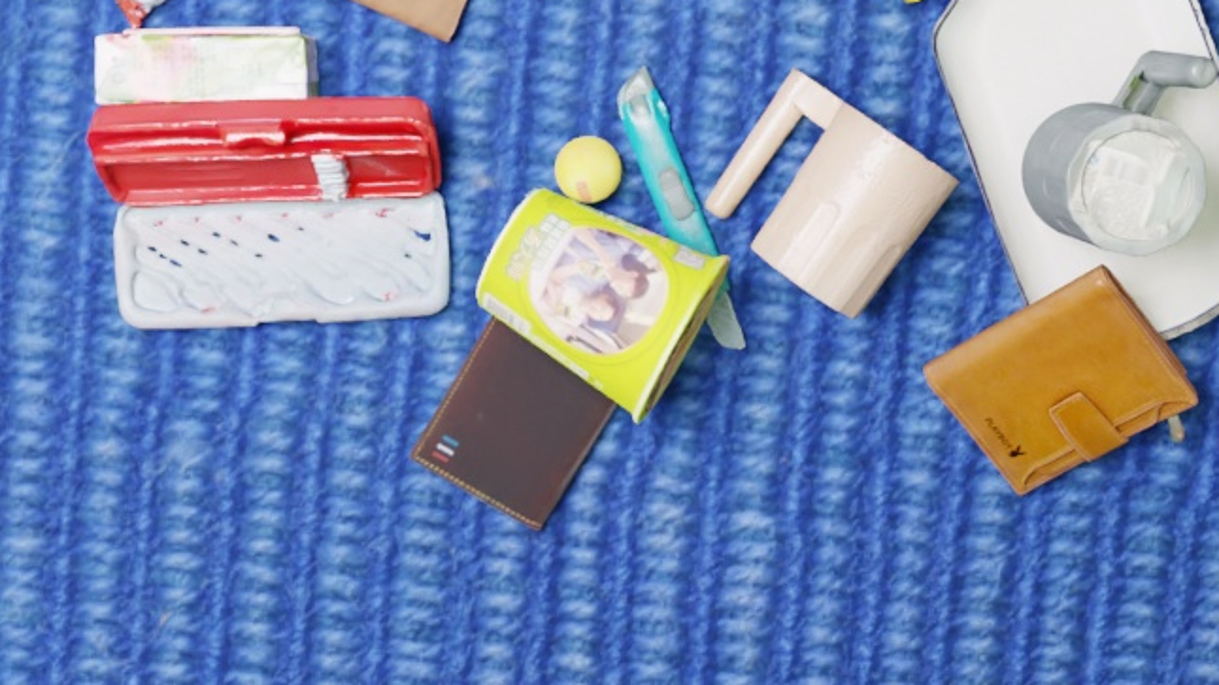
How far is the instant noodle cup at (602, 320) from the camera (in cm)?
102.5
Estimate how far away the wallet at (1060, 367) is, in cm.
105.5
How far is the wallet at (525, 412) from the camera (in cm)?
107.3
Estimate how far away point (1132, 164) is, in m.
0.95
